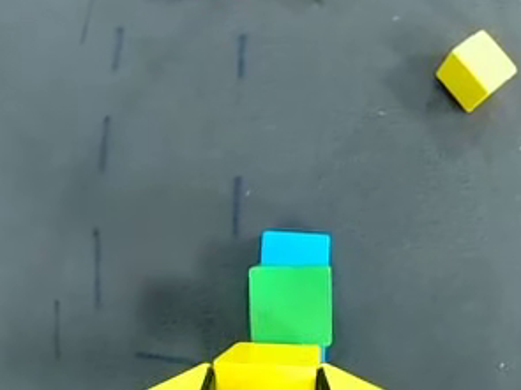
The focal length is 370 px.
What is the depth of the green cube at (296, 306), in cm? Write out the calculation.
Actual span: about 2.9 cm
Edge pixels: (249, 306), (331, 306)
Span in the image = 331 - 249 = 82 px
Depth = focal length * actual span / span in the image = 370 * 2.9 / 82 = 13.1 cm
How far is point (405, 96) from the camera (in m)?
0.190
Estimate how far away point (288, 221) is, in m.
0.193
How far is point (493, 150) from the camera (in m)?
0.183
